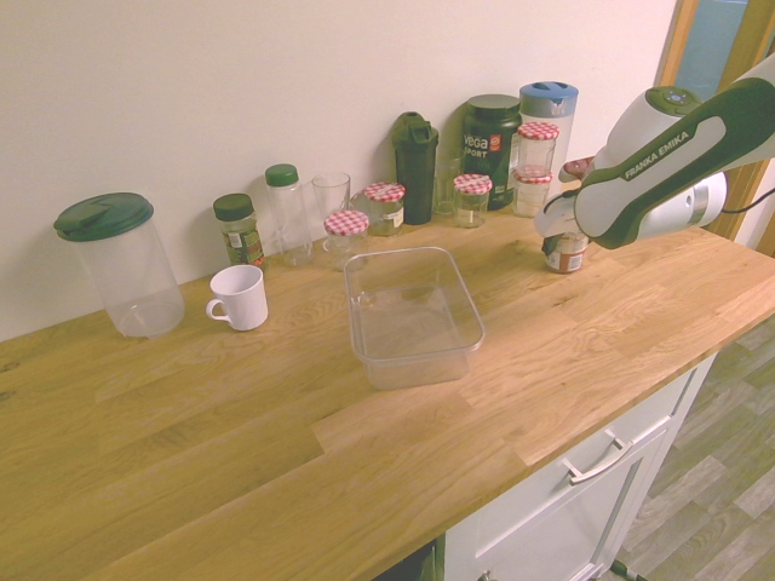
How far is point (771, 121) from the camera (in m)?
0.39
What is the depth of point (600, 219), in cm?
56.0
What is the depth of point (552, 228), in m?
0.74
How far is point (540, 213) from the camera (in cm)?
74.6
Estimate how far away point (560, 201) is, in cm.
70.4
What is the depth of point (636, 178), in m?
0.51
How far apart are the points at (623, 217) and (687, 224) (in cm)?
10.1
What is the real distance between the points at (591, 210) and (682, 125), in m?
0.14
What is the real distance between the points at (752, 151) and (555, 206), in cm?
30.7
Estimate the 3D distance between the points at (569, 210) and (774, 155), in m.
0.30
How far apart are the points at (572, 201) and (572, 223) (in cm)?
5.0
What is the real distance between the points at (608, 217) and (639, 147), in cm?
12.1
